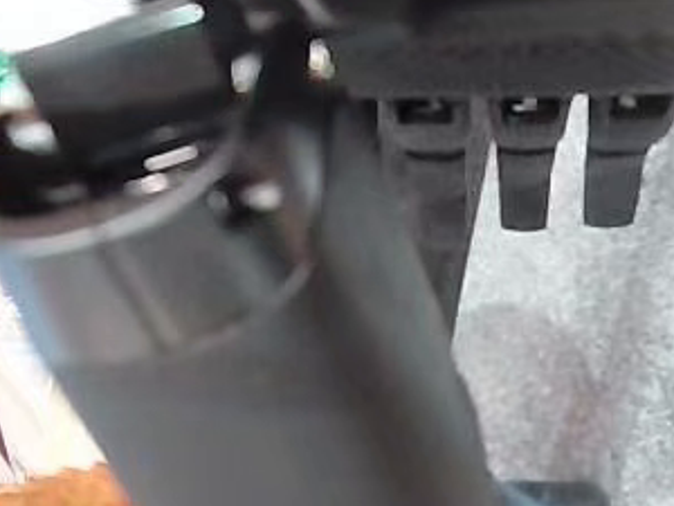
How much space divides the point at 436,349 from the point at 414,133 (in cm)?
5.3

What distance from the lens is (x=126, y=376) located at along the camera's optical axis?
52 mm

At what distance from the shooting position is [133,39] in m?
0.050

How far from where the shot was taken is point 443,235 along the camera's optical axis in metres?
0.137

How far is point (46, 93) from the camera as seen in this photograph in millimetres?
52

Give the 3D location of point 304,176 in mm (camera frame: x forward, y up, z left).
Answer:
(51, 6, 2)

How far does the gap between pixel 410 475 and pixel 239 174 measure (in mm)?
33

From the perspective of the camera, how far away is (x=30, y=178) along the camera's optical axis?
0.052 metres

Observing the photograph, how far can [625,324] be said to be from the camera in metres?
0.473

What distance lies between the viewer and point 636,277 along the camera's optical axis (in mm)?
468

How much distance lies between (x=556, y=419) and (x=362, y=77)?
1.667 ft

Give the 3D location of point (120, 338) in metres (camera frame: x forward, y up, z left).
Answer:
(0.050, -0.006, 0.014)

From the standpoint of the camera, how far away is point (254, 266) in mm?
49

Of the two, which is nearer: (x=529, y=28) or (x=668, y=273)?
(x=529, y=28)

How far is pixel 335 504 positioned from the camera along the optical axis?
6.2 cm

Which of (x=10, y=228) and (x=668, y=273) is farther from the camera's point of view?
(x=668, y=273)

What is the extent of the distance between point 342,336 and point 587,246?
0.487m

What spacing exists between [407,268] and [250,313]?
0.060 ft

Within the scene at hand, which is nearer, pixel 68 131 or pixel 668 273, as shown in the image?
pixel 68 131

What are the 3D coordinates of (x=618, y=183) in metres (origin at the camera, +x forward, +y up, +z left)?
(0.135, 0.015, -0.059)

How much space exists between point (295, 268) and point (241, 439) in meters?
0.016
